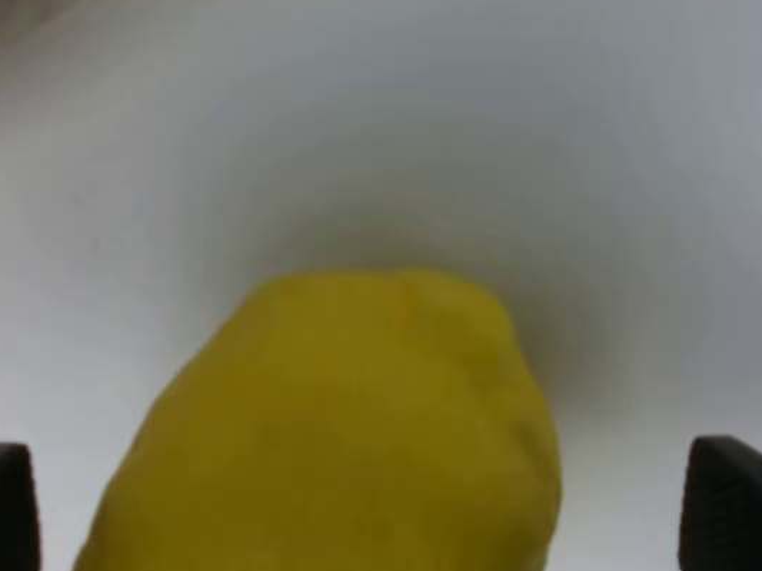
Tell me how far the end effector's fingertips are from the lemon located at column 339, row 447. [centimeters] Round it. 2 centimeters
